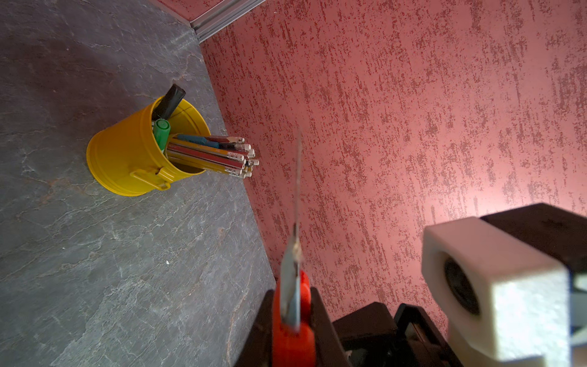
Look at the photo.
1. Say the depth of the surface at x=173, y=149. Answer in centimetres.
~25.6 cm.
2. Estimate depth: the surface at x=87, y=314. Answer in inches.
~8.7 in.
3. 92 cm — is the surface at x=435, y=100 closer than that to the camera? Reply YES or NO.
YES.
